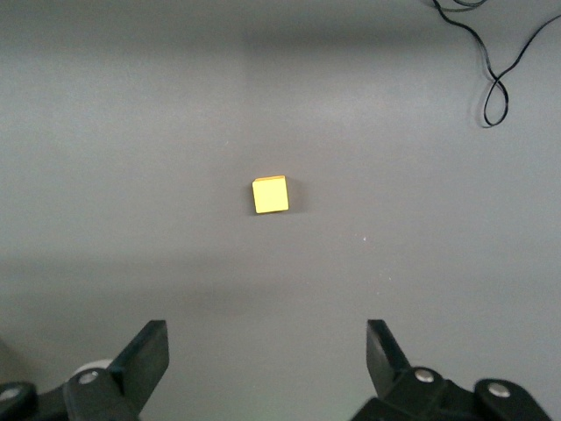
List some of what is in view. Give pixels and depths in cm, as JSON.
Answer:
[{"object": "block", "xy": [271, 195], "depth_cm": 52.5}]

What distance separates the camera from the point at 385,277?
23.66 inches

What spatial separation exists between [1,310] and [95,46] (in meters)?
0.505

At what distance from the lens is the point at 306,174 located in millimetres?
570

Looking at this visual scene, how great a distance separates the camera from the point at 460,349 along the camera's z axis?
0.625 m

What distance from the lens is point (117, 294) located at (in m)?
0.611

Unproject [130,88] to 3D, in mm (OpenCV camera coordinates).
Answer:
(-249, -201, 549)

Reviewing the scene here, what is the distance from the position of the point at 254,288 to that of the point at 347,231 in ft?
0.634

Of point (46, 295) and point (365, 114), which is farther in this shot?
point (46, 295)

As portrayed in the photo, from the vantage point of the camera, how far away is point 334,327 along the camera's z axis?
619mm

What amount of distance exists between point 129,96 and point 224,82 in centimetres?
15.9

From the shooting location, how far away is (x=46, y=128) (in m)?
0.561

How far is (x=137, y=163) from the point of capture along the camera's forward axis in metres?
0.570

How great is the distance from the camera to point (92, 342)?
2.062ft

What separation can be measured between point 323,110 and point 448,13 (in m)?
0.243

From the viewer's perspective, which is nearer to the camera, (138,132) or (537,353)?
(138,132)

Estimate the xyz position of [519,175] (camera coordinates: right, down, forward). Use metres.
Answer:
(0.399, -0.061, 0.567)
